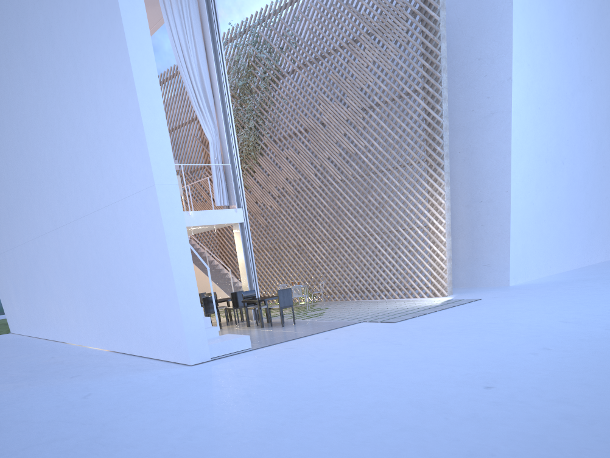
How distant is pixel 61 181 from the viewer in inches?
228

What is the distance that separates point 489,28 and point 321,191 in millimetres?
2783

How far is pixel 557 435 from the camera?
1.77 meters

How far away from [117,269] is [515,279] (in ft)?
17.3

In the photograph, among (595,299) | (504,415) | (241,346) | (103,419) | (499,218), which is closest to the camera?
(504,415)

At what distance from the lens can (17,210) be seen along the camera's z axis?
747 cm

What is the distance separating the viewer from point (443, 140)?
6.97m

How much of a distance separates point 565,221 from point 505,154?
1844mm

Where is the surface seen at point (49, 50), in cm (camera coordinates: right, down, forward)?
(-227, -147, 539)

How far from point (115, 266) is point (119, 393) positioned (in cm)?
188

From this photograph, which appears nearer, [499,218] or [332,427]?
[332,427]

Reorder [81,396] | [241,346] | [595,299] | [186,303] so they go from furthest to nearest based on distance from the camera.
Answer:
1. [595,299]
2. [241,346]
3. [186,303]
4. [81,396]

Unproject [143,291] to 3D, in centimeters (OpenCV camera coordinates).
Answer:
(-145, 53, 462)

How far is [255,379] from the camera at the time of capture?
10.9 ft

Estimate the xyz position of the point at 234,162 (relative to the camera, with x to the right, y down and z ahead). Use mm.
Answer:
(-872, -740, 6922)

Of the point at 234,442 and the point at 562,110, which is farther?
the point at 562,110

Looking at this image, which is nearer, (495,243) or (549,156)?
(495,243)

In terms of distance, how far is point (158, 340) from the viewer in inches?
178

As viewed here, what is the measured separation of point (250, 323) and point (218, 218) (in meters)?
1.31

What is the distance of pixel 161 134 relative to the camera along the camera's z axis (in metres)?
4.25

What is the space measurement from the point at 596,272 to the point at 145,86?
21.3 ft

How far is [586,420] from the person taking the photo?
1.89 meters

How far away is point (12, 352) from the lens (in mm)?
6602
